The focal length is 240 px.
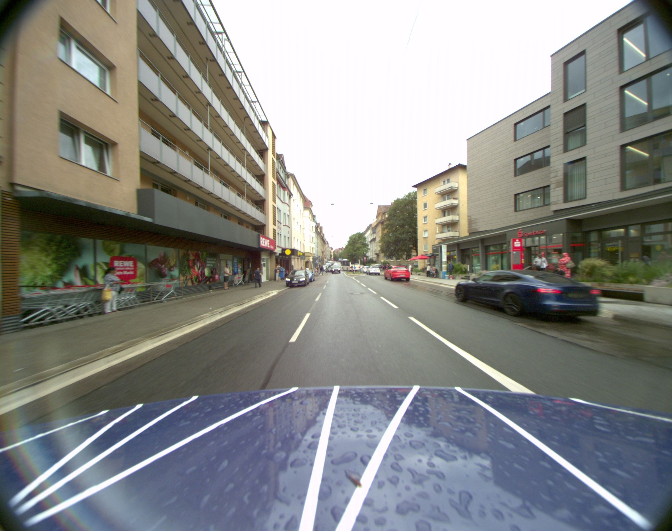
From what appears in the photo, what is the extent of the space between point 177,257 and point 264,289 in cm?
645

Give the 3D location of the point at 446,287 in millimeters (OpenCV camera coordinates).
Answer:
(8430, 1524, 18314)

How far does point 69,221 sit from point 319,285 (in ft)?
49.9

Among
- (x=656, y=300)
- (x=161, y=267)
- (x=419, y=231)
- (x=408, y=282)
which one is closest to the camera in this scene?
(x=656, y=300)

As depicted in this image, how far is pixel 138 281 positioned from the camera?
10173 millimetres

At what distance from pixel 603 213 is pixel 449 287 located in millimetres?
9134

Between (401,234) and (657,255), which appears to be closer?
(657,255)

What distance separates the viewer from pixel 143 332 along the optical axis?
20.3 feet

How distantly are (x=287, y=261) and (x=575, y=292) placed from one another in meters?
33.9

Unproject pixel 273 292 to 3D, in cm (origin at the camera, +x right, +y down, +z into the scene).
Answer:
(-418, 159, 1536)

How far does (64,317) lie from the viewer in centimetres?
698

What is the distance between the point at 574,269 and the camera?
1323 cm

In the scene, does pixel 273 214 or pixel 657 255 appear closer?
pixel 657 255

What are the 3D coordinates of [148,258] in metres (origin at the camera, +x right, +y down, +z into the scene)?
(-8.59, -0.41, 10.72)

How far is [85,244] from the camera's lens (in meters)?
8.08

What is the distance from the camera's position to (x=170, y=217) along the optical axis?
950 cm

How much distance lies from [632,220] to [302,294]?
18373mm

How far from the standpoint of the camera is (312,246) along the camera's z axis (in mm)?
68332

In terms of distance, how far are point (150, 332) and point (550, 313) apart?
34.0 feet

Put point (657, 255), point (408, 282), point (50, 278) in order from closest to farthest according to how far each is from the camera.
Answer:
point (50, 278) → point (657, 255) → point (408, 282)

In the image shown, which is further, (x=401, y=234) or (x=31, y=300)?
(x=401, y=234)

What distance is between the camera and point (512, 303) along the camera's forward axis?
725cm

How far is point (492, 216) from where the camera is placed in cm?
2570
